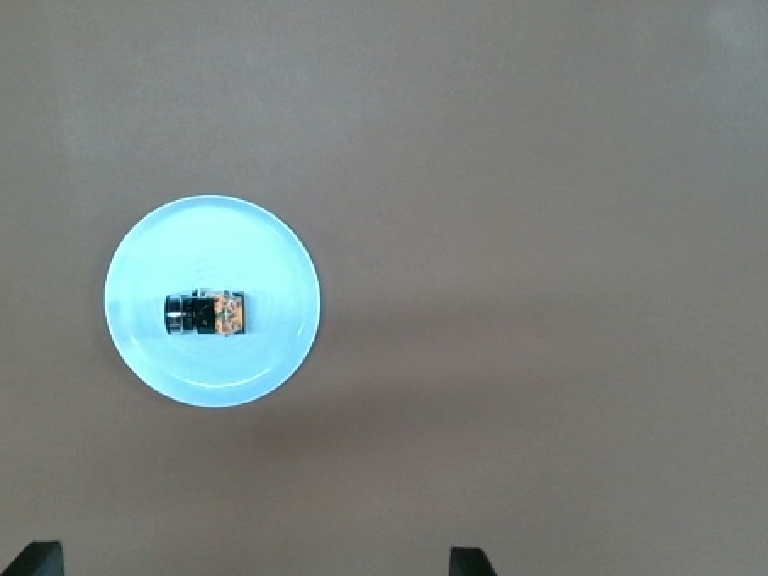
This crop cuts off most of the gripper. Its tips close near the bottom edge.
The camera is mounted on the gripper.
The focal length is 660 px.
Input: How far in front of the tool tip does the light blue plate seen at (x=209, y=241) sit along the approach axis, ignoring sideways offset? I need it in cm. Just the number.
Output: 41.9
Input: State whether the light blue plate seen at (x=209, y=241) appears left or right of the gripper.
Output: left
